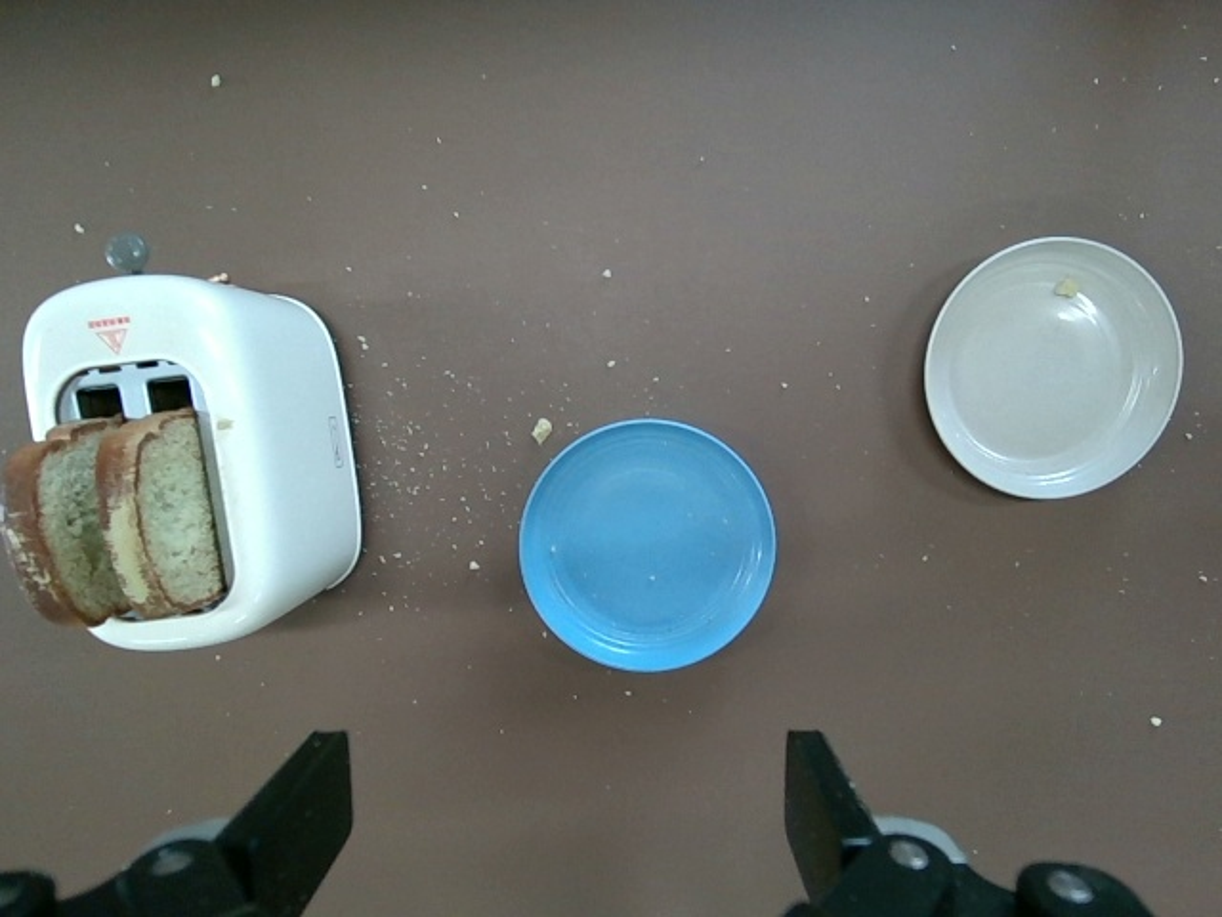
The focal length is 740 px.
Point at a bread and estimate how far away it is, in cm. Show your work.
Pixel: (48, 520)
Edge pixels: (58, 426), (66, 623)
Span in the image = sqrt((66 - 58)^2 + (623 - 426)^2) = 197 px
Actual span ≈ 10.3 cm
Distance from the camera = focal length * actual span / span in the image = 740 * 10.3 / 197 = 38.7 cm
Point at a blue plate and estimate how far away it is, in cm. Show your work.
Pixel: (646, 549)
Edge pixels: (520, 545), (774, 545)
Span in the image = 774 - 520 = 254 px
Actual span ≈ 19.7 cm
Distance from the camera = focal length * actual span / span in the image = 740 * 19.7 / 254 = 57.4 cm
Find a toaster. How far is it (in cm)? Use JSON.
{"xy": [138, 344], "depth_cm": 41.8}
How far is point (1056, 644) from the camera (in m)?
0.605
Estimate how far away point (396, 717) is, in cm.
60.9
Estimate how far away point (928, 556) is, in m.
0.597
